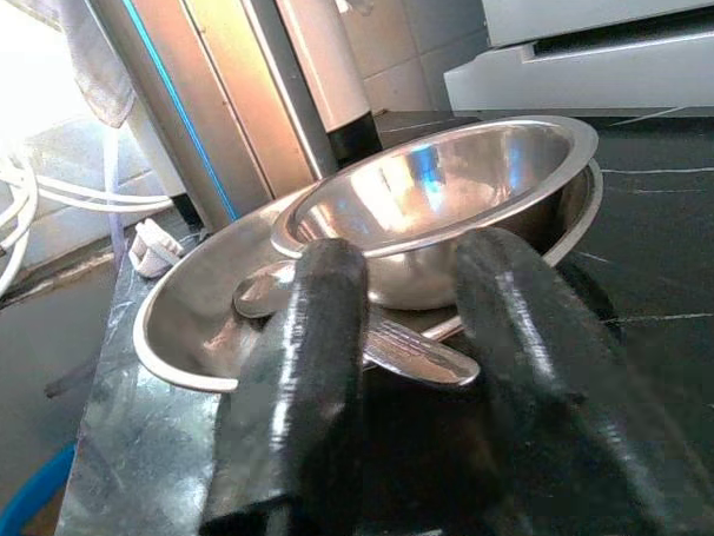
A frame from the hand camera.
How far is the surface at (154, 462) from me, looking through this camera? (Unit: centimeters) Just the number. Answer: 16.3
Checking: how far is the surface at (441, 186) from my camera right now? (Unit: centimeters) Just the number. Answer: 21.1
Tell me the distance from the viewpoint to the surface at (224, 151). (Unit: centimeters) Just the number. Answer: 31.0
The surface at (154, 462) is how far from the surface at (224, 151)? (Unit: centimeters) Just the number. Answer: 20.7
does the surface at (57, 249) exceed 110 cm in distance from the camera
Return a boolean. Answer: false
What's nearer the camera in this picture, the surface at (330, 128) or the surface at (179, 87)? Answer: surface at (179, 87)
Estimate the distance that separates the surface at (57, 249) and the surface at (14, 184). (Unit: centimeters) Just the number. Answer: 8.3
